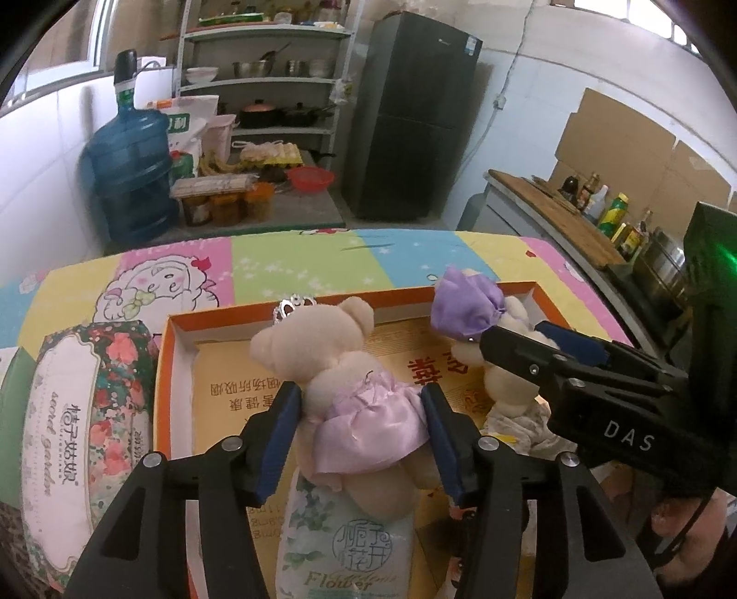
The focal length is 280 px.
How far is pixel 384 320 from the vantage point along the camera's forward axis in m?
0.20

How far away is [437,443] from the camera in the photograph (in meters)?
0.09

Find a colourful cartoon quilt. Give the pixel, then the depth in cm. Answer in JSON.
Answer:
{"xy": [300, 263], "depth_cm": 24.2}

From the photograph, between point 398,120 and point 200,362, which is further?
point 398,120

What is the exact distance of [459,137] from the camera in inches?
62.32

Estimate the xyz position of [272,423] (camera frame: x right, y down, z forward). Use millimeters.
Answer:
(-30, 36, 86)

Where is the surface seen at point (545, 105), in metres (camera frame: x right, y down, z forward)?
(1.001, -1.154, 0.994)

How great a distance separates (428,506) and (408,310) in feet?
0.43

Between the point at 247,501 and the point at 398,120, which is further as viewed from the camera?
the point at 398,120

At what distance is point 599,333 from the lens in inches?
10.24

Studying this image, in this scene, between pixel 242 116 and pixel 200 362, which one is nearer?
pixel 200 362

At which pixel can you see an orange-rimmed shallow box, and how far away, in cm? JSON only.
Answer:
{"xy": [161, 369], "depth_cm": 11.7}

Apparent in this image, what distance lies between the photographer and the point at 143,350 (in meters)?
0.11

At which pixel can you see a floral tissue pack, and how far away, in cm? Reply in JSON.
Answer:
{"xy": [346, 553], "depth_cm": 8.3}

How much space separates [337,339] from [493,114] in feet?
6.57

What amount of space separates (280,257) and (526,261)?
0.31 metres

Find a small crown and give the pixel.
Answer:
[287,308]

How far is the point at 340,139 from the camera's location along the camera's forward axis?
173.4 cm

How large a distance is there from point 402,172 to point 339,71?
32.10 inches

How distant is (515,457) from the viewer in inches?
2.63

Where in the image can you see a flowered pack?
[78, 415]

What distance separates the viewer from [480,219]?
108.9cm
